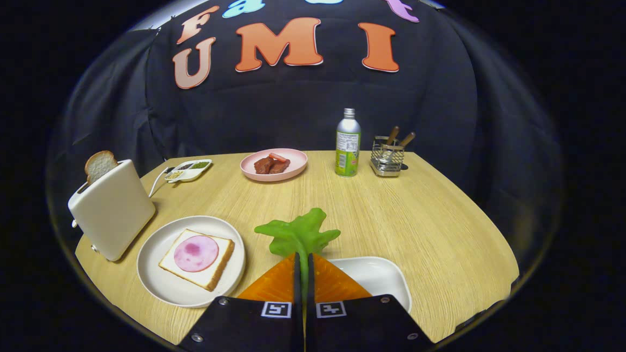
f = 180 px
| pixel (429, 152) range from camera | 70.0 centimetres |
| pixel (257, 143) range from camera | 78.6 centimetres |
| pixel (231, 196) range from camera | 40.7 centimetres |
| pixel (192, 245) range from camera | 20.8 centimetres |
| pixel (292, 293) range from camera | 8.0 centimetres |
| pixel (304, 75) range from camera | 60.7 centimetres |
